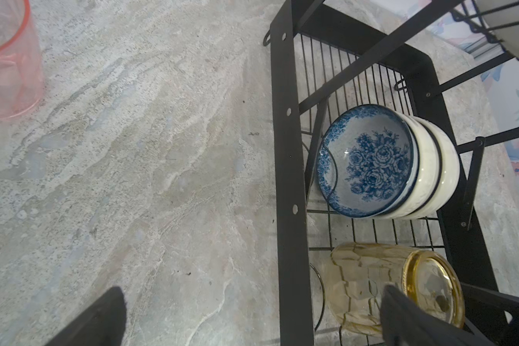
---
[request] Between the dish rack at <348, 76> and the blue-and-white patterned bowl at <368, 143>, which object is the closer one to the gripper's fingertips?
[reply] the dish rack
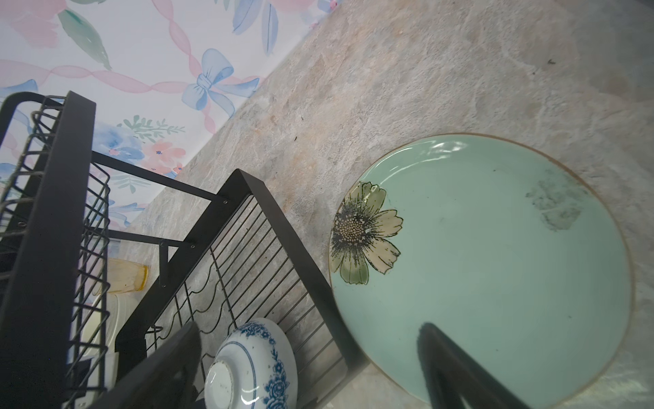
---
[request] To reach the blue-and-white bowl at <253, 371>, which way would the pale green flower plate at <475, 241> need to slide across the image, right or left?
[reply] left
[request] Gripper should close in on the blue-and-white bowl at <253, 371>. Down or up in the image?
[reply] down
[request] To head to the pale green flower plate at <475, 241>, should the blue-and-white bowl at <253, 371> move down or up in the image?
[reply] up
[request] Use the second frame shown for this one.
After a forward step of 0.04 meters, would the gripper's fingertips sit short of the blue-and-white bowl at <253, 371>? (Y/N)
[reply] Y
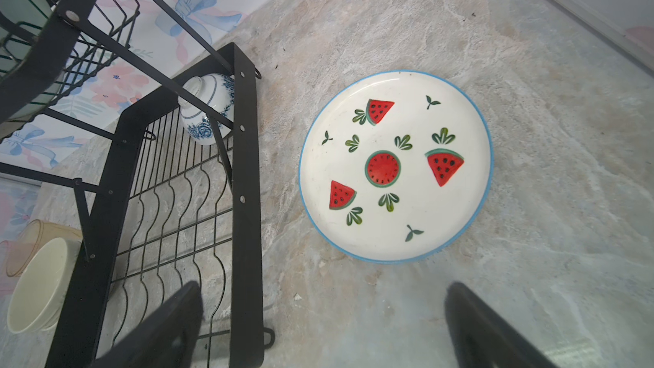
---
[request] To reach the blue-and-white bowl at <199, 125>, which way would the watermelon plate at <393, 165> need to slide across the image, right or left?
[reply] left
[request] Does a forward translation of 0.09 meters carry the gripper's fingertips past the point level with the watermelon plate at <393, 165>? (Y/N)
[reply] N
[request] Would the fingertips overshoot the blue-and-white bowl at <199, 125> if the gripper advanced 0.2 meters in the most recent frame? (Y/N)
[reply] N
